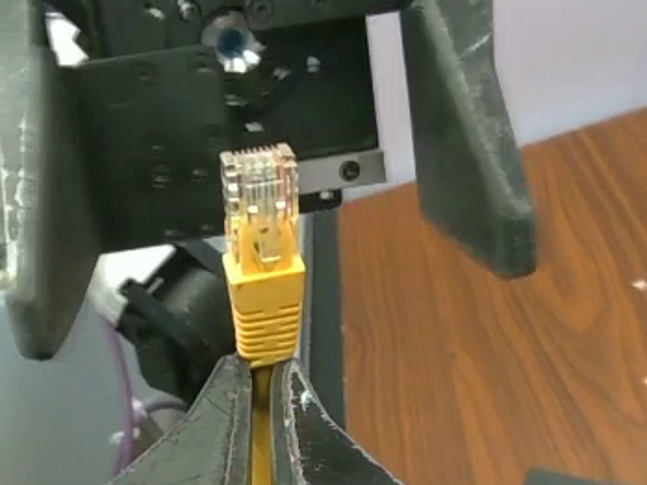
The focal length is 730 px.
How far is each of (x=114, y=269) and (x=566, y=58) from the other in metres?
0.454

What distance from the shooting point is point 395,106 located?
0.704 meters

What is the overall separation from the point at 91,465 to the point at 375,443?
0.232 m

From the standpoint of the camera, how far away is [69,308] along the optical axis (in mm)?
132

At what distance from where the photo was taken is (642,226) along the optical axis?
1.847 feet

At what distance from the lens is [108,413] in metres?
0.601

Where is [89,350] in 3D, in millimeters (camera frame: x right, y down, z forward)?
(-225, 104, 684)

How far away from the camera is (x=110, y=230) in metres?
0.191

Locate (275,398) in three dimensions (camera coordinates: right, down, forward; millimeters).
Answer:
(-8, 26, 122)

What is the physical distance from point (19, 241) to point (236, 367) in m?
0.045

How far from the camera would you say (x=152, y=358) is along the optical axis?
0.459 m

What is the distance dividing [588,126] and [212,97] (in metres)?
0.575

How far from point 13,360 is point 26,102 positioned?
2.154 ft

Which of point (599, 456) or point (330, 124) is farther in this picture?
point (599, 456)

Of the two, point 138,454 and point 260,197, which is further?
point 138,454

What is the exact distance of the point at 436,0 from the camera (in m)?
0.149

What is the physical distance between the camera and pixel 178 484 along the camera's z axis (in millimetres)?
82

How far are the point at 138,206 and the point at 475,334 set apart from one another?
387 millimetres

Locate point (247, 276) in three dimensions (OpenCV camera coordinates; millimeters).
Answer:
(-13, 6, 119)

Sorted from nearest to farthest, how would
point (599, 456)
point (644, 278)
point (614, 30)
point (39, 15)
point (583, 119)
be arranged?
1. point (39, 15)
2. point (599, 456)
3. point (644, 278)
4. point (614, 30)
5. point (583, 119)

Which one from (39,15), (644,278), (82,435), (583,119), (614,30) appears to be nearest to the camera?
(39,15)

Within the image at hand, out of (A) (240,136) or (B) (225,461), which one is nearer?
(B) (225,461)

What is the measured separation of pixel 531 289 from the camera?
55.2 cm
